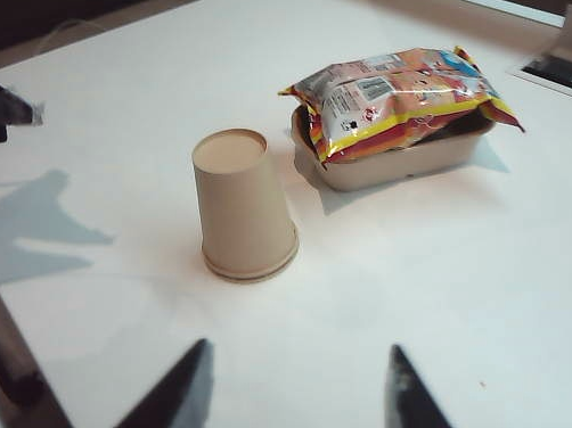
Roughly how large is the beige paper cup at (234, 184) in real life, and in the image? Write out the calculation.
Actual span ≈ 11.4 cm
Edge pixels: (221, 131), (258, 279)
Span in the image = √((258 - 221)² + (279 - 131)²) = 153 px
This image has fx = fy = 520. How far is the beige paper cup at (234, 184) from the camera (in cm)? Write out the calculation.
Depth = focal length · actual span / span in the image = 520 · 11.4 / 153 = 38.7 cm
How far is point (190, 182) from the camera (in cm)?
49.1
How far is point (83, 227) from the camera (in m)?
0.449
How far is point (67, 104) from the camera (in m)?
0.613
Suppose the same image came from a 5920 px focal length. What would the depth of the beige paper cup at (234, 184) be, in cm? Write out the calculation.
Depth = focal length · actual span / span in the image = 5920 · 11.4 / 153 = 441.1 cm
